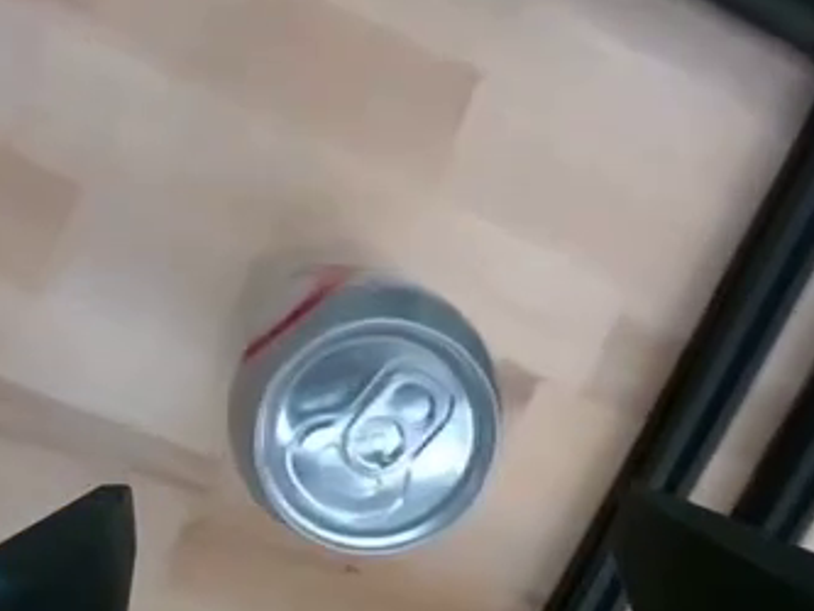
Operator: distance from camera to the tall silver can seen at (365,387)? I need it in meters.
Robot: 0.176
